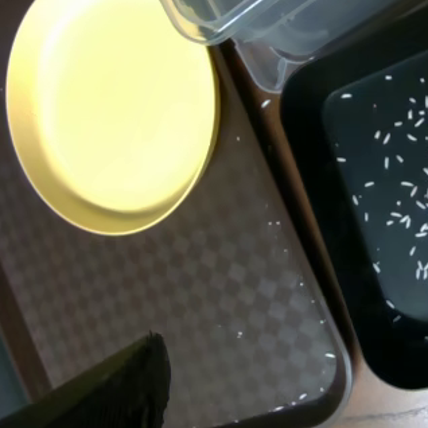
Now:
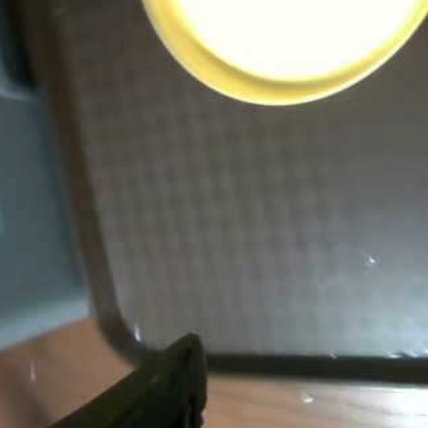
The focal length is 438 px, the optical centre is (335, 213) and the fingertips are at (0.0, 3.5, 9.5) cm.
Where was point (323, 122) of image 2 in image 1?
[176, 234]
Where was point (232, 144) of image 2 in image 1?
[120, 267]
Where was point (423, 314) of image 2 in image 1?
[290, 368]
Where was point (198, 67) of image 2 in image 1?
[74, 214]
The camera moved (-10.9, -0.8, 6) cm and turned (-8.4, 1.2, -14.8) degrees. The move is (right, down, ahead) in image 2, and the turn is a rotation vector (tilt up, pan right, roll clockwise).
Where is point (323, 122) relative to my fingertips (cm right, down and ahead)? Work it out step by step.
Match in image 1: (176, 234)
Lens distortion: small
Without the rotation = (176, 234) rotated by (8.4, -1.2, 14.8) degrees = (172, 127)
Shift in x = 172 - 323 = -151 px
Pixels from centre = 172 - 335 = -163 px
Depth = (focal length * move right - pixels from centre * move ahead) / shift = (438 * (-10.9) - (-163) * 6) / (-151) = (-4774.2 - (-978)) / (-151) = -3796.2 / (-151) = 25.1 cm
Right of the camera = (x - centre x) * depth / focal length = (323 - 335) * 25.1 / 438 = -0.7 cm
Down from the camera = (y - centre y) * depth / focal length = (122 - 213) * 25.1 / 438 = -5.2 cm
Offset = (right, down, depth) - fingertips = (-0.7, -5.2, 25.1) - (0.0, 3.5, 9.5) = (-0.7, -8.7, 15.6) cm
Would the fingertips close on that exact spot? no
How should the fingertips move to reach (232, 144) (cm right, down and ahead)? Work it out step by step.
Match in image 1: (120, 267)
Lens distortion: small
Without the rotation = (120, 267) rotated by (8.4, -1.2, 14.8) degrees = (110, 145)
Shift in x = 110 - 232 = -122 px
Pixels from centre = 110 - 335 = -225 px
Depth = (focal length * move right - pixels from centre * move ahead) / shift = (438 * (-10.9) - (-225) * 6) / (-122) = (-4774.2 - (-1350)) / (-122) = -3424.2 / (-122) = 28.1 cm
Right of the camera = (x - centre x) * depth / focal length = (232 - 335) * 28.1 / 438 = -6.6 cm
Down from the camera = (y - centre y) * depth / focal length = (144 - 213) * 28.1 / 438 = -4.4 cm
Offset = (right, down, depth) - fingertips = (-6.6, -4.4, 28.1) - (0.0, 3.5, 9.5) = (-6.6, -7.9, 18.6) cm
Would the fingertips close on that exact spot? no
